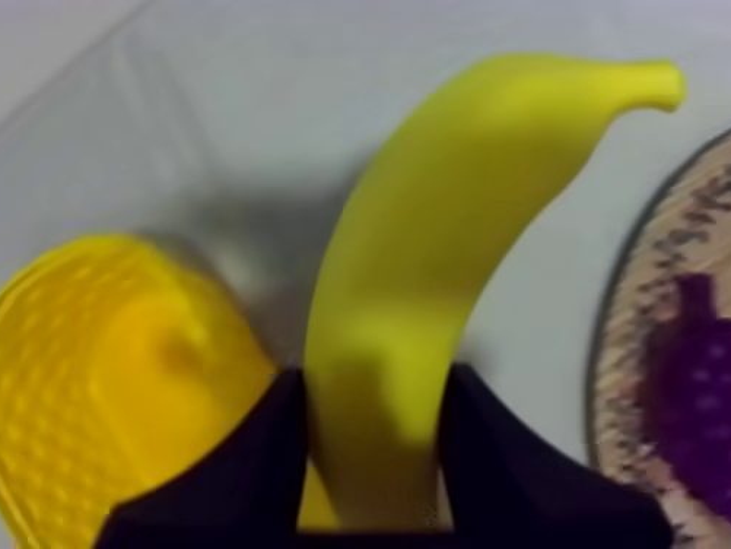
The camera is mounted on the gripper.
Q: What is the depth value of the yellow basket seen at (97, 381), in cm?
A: 33.8
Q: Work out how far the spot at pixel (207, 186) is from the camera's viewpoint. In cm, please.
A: 34.1
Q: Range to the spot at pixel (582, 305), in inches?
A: 11.4
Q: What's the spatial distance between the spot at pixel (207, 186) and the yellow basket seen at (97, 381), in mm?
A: 148
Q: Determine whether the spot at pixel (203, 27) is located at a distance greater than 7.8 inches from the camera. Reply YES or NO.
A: YES.
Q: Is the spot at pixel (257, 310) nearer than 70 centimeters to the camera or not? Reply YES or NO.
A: YES.
